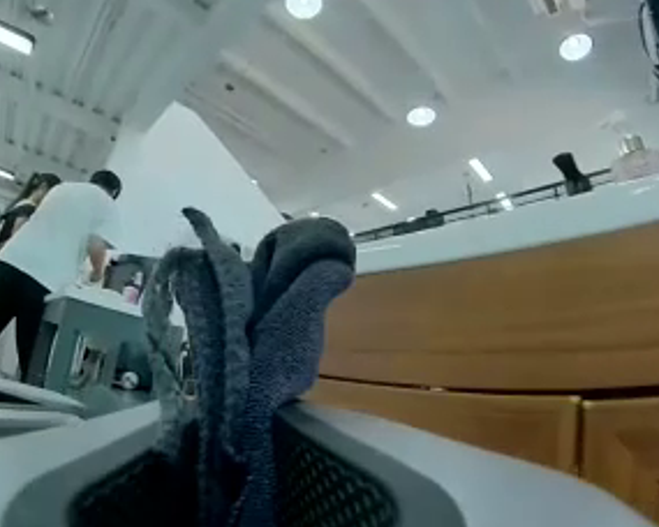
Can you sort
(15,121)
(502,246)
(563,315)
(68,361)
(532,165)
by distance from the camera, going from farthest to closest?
(532,165)
(15,121)
(68,361)
(502,246)
(563,315)

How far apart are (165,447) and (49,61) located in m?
3.80

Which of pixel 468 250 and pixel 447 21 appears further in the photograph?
pixel 447 21

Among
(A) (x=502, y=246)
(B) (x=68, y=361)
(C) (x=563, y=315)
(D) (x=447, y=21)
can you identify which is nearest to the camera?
(C) (x=563, y=315)

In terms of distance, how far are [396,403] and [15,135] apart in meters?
5.48

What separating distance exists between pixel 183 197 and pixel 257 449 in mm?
4286

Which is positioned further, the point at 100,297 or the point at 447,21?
the point at 447,21

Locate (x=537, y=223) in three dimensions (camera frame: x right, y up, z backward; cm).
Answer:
(11.8, 2.1, -19.1)

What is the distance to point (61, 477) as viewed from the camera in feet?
0.18

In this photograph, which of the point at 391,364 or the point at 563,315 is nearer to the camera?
the point at 563,315

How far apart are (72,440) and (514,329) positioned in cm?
19.7

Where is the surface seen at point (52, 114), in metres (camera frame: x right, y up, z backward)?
(-2.853, 1.561, -2.714)

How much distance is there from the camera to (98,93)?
2.73 m

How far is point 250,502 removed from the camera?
0.09 m

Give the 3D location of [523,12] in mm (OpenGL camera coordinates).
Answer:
(3327, 3859, -4680)

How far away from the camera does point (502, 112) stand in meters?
6.33

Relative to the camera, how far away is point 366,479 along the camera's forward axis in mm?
78

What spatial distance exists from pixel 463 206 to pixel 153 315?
7415 millimetres

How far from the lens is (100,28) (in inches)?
78.99

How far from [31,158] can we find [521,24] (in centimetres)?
809.2

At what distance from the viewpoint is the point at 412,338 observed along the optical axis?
8.67 inches

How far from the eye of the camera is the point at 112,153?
2930 millimetres

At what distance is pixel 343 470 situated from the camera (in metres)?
0.08
